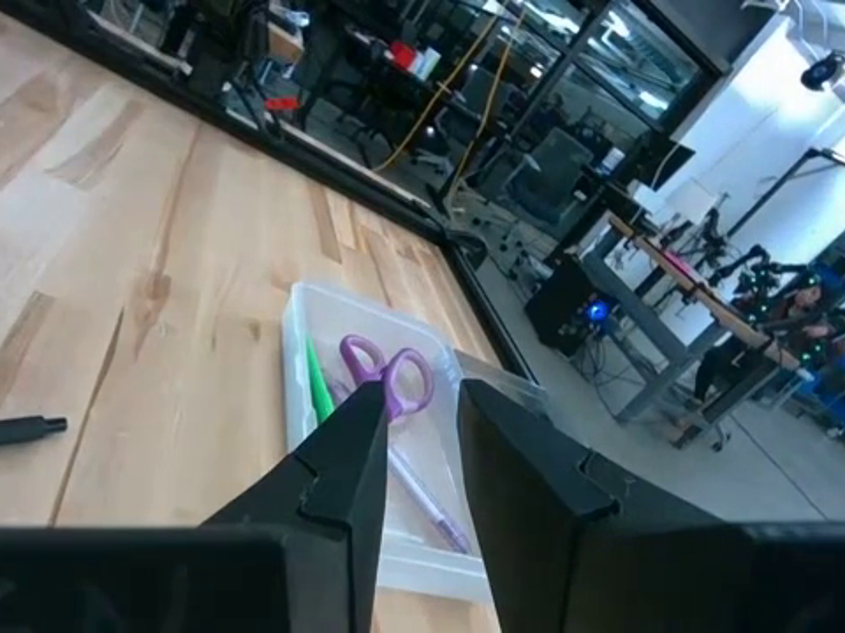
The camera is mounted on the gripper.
Operator: The purple-handled scissors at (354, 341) right or left of gripper?
Robot: Left
Operator: With a forward move of 10 centimetres, do the fingertips end up beyond where they'd be level with the purple-handled scissors? Return a boolean.
Robot: False
